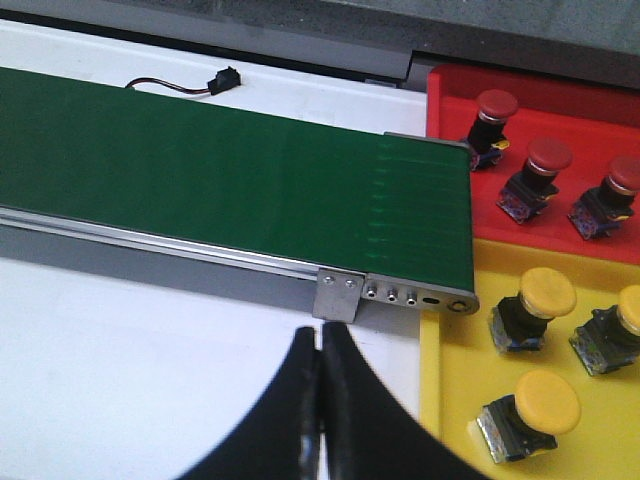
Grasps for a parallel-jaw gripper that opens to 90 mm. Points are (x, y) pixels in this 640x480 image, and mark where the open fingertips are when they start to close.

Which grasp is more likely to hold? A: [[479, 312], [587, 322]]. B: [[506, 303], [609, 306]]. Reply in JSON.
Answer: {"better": "A", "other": "blocked"}

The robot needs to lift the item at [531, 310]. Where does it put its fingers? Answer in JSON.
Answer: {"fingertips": [[496, 284], [569, 339]]}

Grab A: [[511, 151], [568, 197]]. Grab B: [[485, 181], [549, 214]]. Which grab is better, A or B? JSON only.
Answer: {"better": "A", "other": "misses"}

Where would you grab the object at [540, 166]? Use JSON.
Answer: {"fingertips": [[505, 160], [567, 190]]}

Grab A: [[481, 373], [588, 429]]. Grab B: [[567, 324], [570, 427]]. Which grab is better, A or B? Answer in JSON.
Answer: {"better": "A", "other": "finger_hits_object"}

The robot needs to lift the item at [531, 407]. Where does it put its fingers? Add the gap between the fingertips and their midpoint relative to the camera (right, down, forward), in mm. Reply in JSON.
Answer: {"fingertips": [[495, 376], [566, 459]], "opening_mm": 60, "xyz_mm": [134, 118, 313]}

